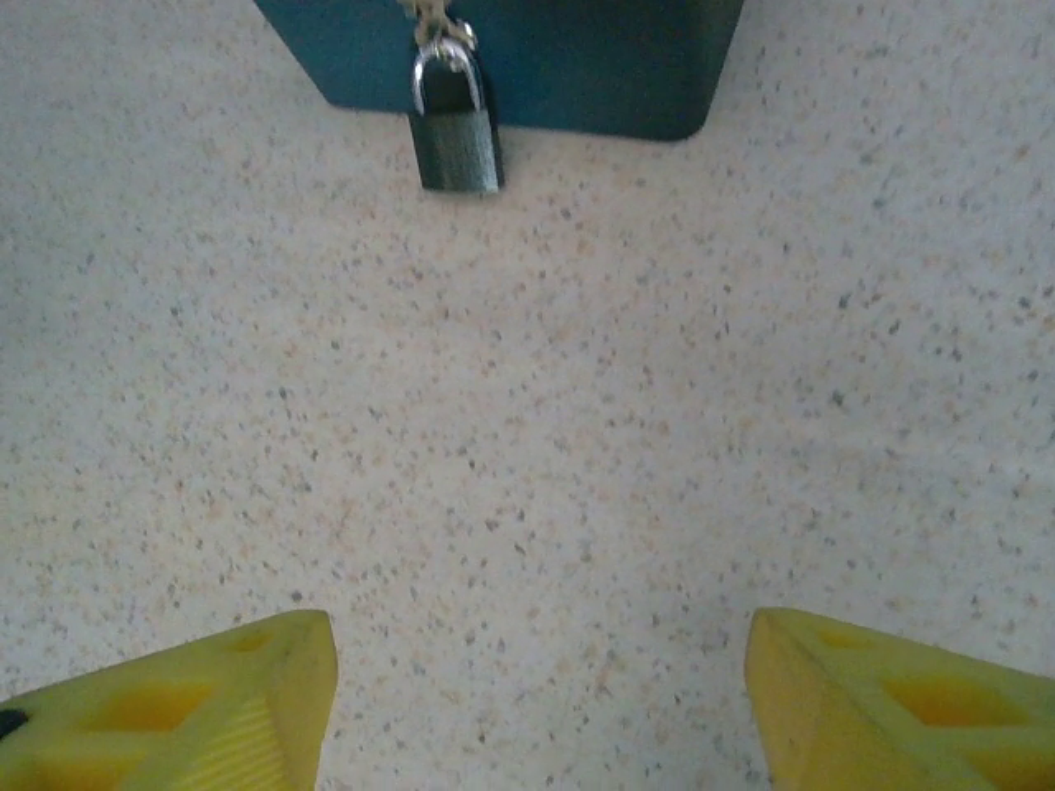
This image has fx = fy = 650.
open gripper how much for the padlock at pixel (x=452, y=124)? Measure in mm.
29

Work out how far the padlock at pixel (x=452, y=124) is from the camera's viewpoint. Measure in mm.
228

